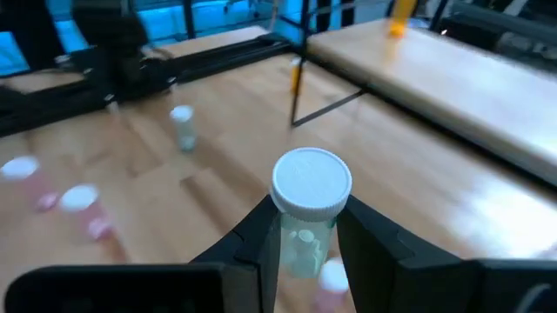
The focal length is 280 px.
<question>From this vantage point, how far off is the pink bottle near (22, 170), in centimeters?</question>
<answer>around 28.2 cm</answer>
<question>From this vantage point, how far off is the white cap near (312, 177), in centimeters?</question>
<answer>around 8.9 cm</answer>
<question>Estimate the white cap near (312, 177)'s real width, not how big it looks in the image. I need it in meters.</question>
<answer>around 0.024 m</answer>
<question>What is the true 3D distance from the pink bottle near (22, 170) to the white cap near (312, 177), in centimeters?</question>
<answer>around 33.6 cm</answer>
